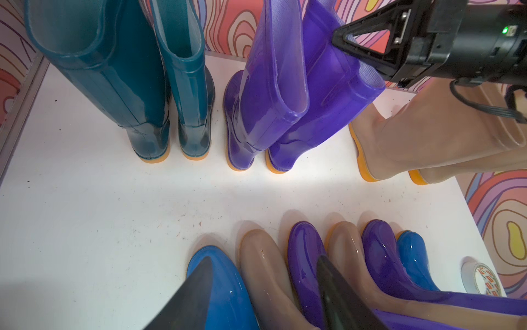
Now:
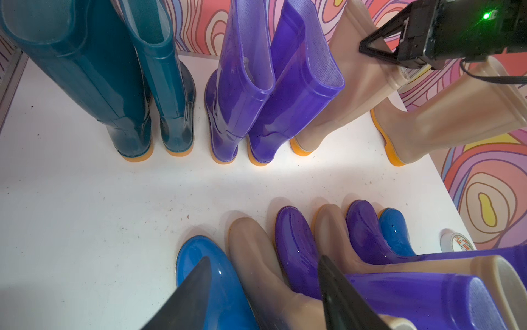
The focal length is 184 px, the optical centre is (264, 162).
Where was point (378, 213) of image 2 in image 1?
[396, 235]
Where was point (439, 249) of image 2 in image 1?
[460, 280]
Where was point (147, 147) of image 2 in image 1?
[164, 150]
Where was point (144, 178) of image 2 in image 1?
[159, 181]
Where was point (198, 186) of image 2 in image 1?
[212, 192]
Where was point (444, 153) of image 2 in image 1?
[470, 176]
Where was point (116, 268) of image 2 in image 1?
[127, 271]
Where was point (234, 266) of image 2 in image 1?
[244, 280]
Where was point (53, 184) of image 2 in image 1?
[72, 181]
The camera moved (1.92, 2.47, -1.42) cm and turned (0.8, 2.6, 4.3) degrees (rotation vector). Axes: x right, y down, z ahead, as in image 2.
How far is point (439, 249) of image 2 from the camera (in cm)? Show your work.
In image 1: (460, 280)
Lens distortion: small, but non-square pixels can throw off triangulation
Depth by eye: about 51.1 cm
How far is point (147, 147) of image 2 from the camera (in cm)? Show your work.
In image 1: (164, 150)
Lens distortion: small
Corrected for the turn = (164, 150) rotated by (-0.8, -2.6, -4.3) degrees = (152, 160)
Parallax in y = 160 - 147 = 13 px
Pixels from centre = 160 - 162 = -2 px
Depth = (focal length * move down - pixels from centre * move ahead) / parallax = (184 * 2.47 - (-2) * (-1.42)) / 13 = (454.48 - 2.84) / 13 = 451.64 / 13 = 34.7 cm
